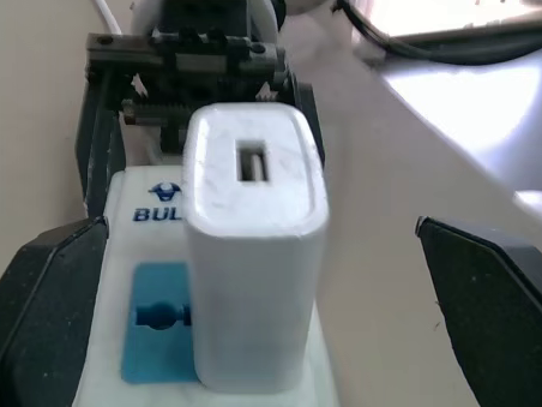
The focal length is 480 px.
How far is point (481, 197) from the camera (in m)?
0.201
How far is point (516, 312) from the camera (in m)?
0.071
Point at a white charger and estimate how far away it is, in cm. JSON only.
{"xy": [253, 245], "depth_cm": 8.3}
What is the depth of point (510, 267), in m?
0.073
